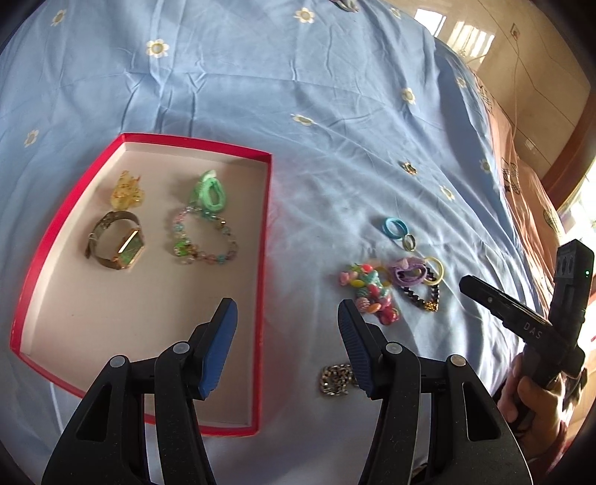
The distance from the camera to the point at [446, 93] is 46.9 cm.
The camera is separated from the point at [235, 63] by 34.0 cm.
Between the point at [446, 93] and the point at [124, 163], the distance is 83.5 cm.
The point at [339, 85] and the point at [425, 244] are 37.9 cm apart.
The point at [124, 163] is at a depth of 22.5 cm.
